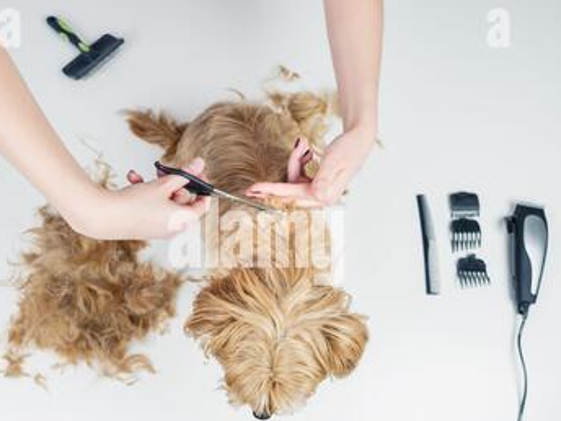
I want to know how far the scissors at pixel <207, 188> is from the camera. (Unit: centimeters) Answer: 129
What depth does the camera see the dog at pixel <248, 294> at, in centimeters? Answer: 137
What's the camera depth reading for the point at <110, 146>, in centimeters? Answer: 159
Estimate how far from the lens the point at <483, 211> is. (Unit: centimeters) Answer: 159
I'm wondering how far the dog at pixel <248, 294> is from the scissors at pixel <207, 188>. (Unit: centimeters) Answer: 18
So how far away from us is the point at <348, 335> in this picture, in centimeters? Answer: 144
